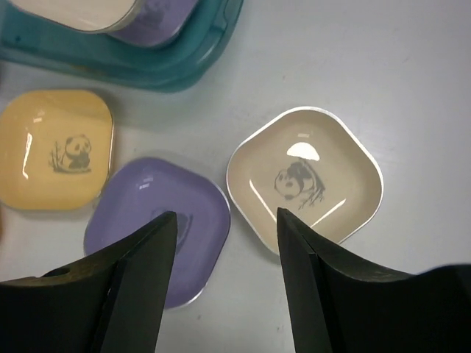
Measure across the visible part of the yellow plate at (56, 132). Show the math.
True size ≈ 14.6 cm
Edge pixels: (56, 90), (56, 209)
Size in the image = 209 − 90 = 119 px
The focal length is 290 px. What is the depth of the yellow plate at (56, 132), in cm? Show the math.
Depth = focal length × true size / size in the image = 290 × 14.6 / 119 = 35.6 cm
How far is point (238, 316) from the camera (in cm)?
31.8
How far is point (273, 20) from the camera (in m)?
0.372
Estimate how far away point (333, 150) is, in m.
0.336
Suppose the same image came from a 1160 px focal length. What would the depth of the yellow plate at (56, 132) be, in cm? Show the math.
Depth = focal length × true size / size in the image = 1160 × 14.6 / 119 = 142.3 cm
